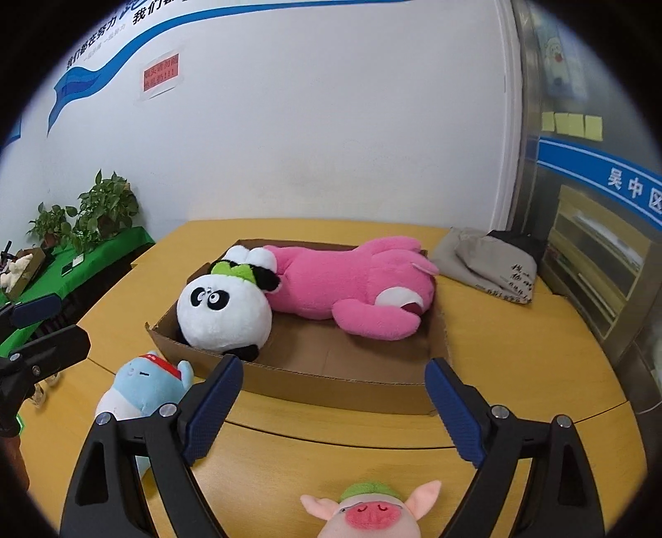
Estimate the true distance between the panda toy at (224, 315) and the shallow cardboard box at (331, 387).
About 17.4 cm, straight-line.

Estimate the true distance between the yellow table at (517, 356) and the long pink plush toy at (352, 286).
About 34.8 cm, straight-line.

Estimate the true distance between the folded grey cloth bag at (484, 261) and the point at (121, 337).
About 89.9 cm, straight-line.

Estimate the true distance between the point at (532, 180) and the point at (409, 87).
About 56.1 cm, straight-line.

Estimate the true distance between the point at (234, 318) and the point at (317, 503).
About 25.6 cm, straight-line.

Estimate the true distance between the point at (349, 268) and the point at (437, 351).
About 19.8 cm, straight-line.

